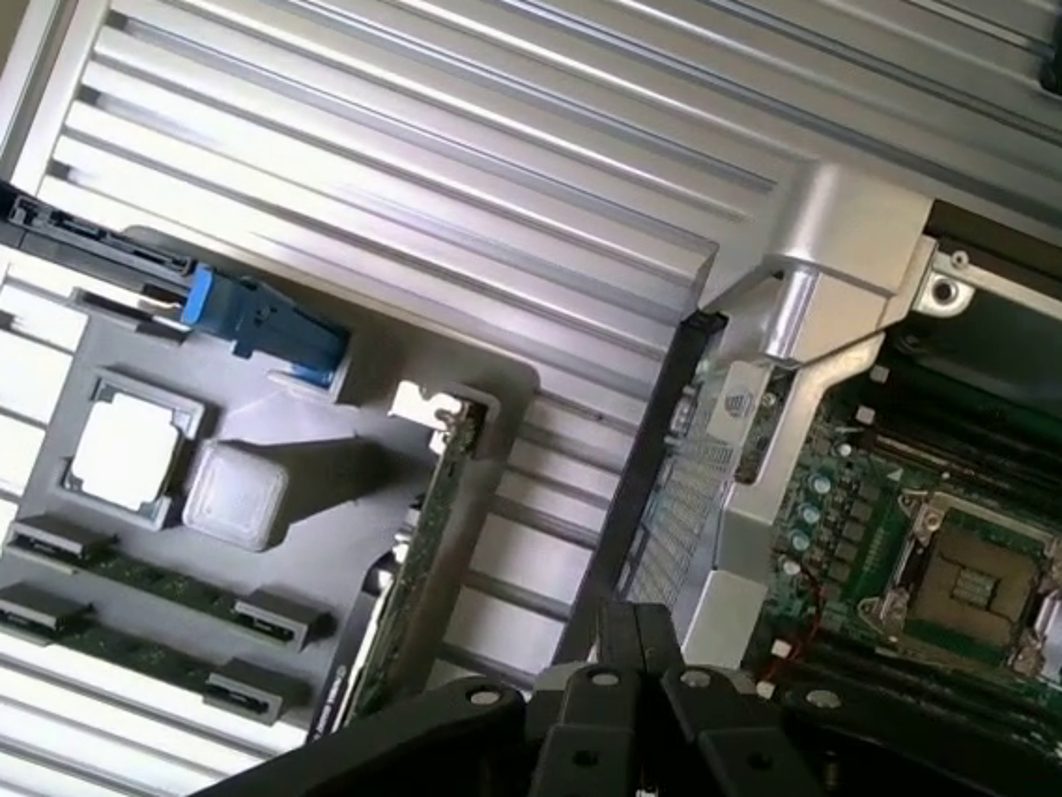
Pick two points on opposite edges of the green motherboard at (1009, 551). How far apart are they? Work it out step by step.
Actual size ≈ 14.4 cm
Endpoints: (963, 698), (1052, 418)
Size in the image = sqrt((1052 - 963)^2 + (698 - 418)^2) = 294 px
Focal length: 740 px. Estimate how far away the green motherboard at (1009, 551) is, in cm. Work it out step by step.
Distance = focal length * actual size / size in the image = 740 * 14.4 / 294 = 36.2 cm
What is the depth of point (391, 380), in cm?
36.4
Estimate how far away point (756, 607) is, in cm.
20.2
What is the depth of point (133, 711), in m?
0.36
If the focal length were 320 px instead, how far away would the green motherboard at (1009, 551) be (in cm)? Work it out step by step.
Distance = focal length * actual size / size in the image = 320 * 14.4 / 294 = 15.7 cm
